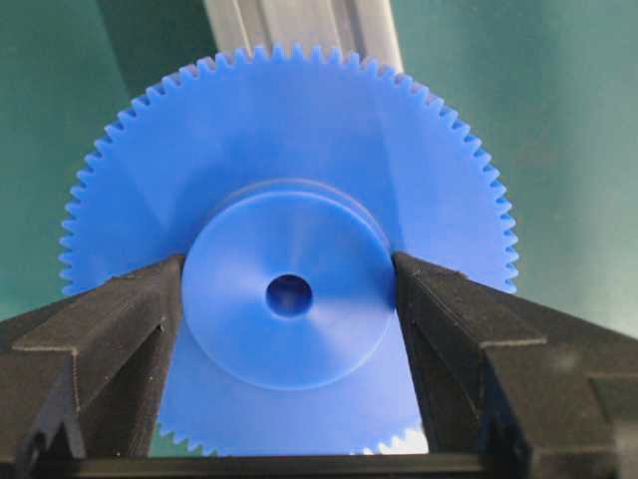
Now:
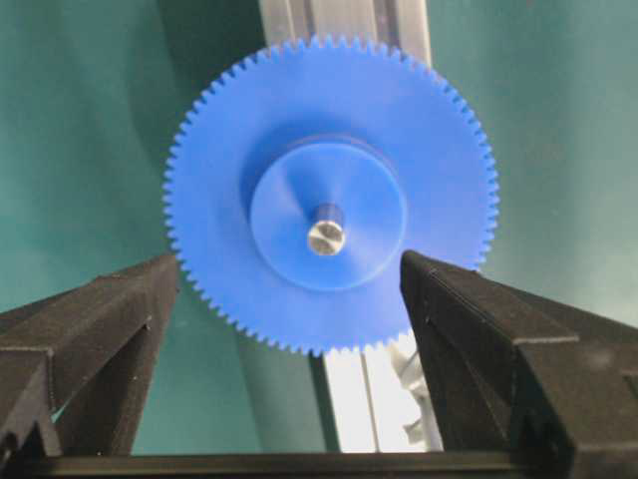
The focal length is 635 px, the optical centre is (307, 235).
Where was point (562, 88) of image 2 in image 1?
[553, 82]
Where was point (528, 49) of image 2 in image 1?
[511, 43]
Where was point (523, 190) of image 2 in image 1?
[521, 197]
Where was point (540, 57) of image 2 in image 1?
[525, 50]
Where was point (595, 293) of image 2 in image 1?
[612, 303]
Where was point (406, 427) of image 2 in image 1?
hidden
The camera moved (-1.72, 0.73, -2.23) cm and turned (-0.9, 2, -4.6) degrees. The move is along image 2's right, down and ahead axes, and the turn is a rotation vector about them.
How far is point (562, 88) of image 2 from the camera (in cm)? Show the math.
Same point in image 1: (553, 82)
Lens distortion: small
Without the rotation = (553, 82) rotated by (0.9, -2, 4.6) degrees = (540, 93)
Parallax in x = 540 - 562 = -22 px
Pixels from centre = 540 - 307 = 233 px
Depth = (focal length * move right - pixels from centre * move ahead) / parallax = (635 * (-1.72) - 233 * (-2.23)) / (-22) = (-1092.2 - (-519.59)) / (-22) = -572.61 / (-22) = 26.0 cm
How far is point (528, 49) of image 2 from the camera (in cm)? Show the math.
Same point in image 1: (511, 43)
Lens distortion: small
Without the rotation = (511, 43) rotated by (0.9, -2, 4.6) degrees = (503, 50)
Parallax in x = 503 - 528 = -25 px
Pixels from centre = 503 - 307 = 196 px
Depth = (focal length * move right - pixels from centre * move ahead) / parallax = (635 * (-1.72) - 196 * (-2.23)) / (-25) = (-1092.2 - (-437.08)) / (-25) = -655.12 / (-25) = 26.2 cm
